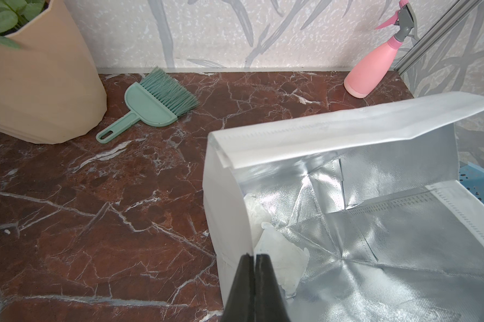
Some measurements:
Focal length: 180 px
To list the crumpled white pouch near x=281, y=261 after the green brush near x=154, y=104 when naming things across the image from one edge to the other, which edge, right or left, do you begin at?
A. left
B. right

A

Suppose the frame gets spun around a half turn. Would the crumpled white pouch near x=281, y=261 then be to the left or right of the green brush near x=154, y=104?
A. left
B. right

A

